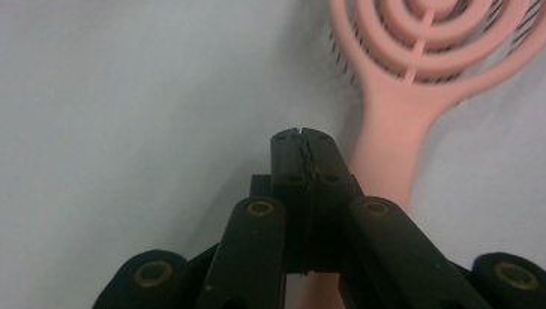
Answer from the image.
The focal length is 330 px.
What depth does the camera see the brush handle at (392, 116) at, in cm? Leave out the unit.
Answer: 10.6
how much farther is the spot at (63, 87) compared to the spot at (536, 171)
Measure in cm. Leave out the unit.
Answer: 3.3
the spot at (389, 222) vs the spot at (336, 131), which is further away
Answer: spot at (336, 131)
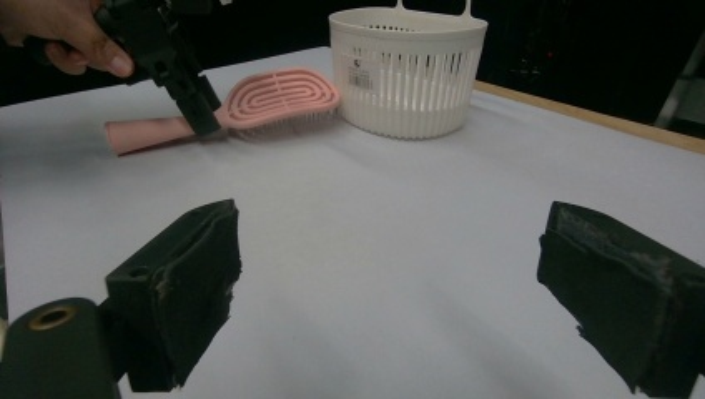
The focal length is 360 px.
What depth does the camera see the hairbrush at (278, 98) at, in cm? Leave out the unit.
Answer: 36.1
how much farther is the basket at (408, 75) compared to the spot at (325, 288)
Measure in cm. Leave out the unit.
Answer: 11.2
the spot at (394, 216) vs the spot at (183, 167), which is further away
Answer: spot at (183, 167)
